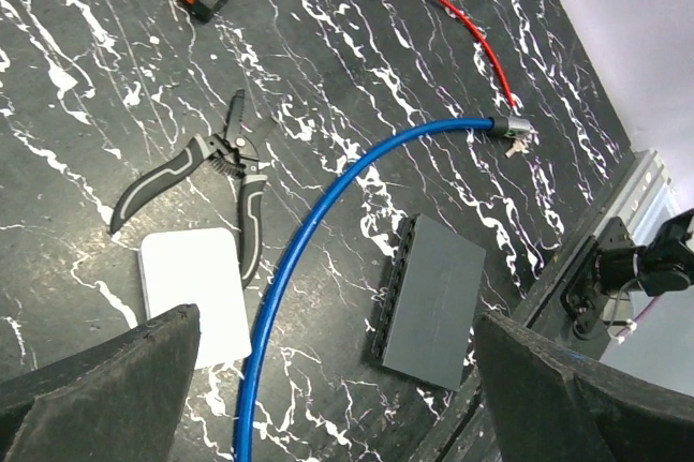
Suppose the white card seen at [188, 257] moved straight down the image without any sideways drift. Would it end up in the left half of the frame?
(1) no
(2) yes
=> (2)
Which half of the frame is the worse place to drop a tool that must not touch the white card seen at [188, 257], left or right?
(1) left
(2) right
=> (1)
